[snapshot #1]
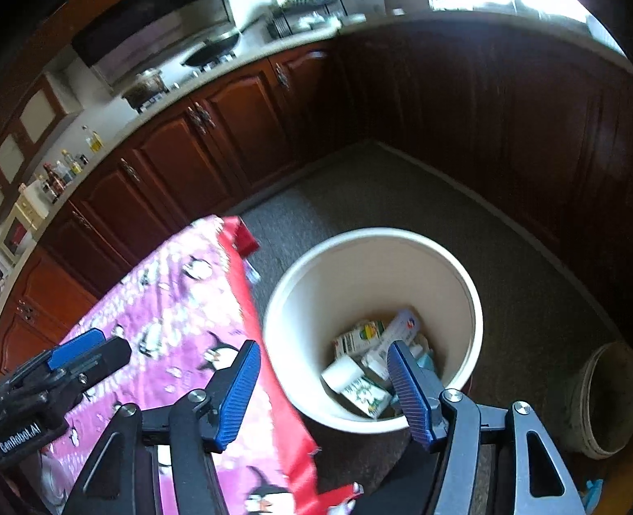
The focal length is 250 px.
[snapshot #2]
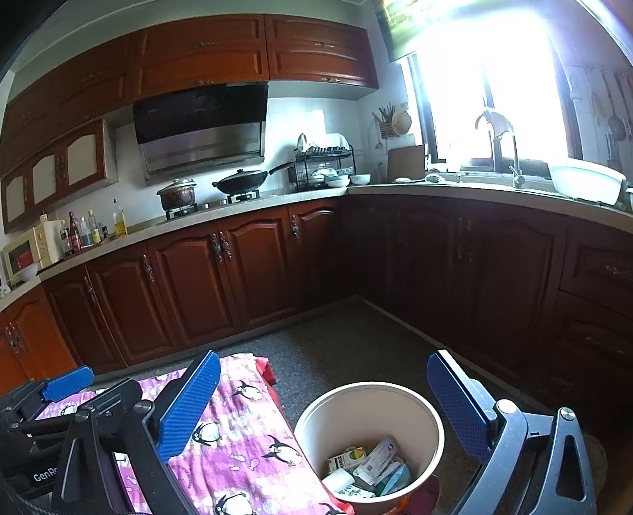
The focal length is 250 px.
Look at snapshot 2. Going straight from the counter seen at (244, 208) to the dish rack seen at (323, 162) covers 90.7 centimeters.
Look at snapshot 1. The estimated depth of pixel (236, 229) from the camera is 43.6 centimeters.
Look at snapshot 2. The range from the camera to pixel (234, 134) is 159.3 centimeters.
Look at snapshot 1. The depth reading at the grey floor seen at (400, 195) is 108.2 centimeters.
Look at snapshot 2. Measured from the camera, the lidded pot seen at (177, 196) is 126.8 centimeters away.
